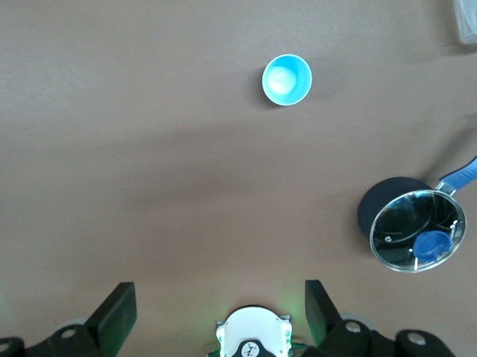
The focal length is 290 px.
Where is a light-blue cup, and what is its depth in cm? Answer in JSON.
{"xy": [287, 74], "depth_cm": 51.4}
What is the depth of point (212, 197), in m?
0.60
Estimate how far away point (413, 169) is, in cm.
56.7
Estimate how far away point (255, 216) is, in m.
0.62
